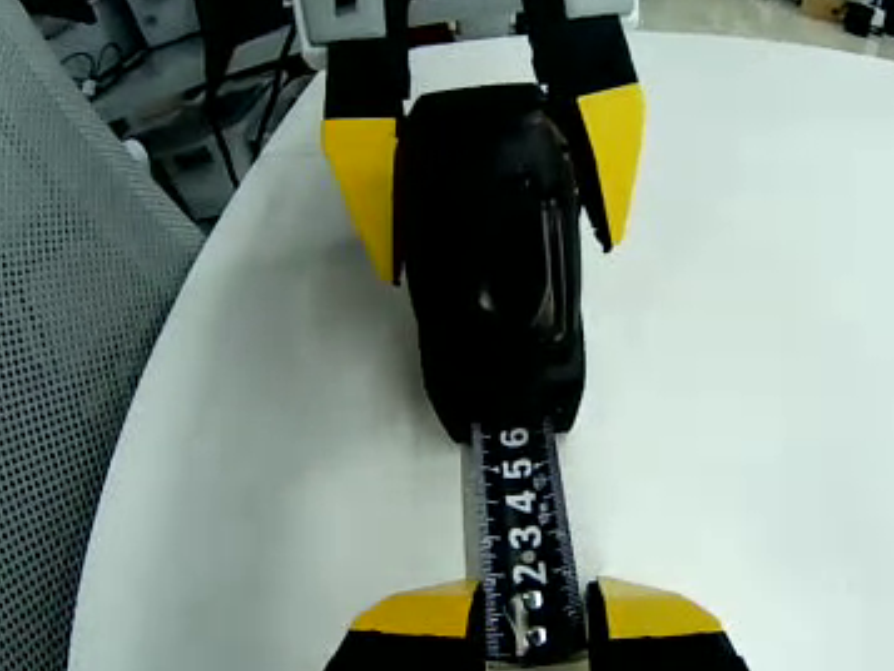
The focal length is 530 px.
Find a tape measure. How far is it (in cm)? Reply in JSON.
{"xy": [527, 544], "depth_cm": 12.0}
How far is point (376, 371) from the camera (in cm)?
17.9
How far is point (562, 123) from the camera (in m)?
0.143
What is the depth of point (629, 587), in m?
0.101
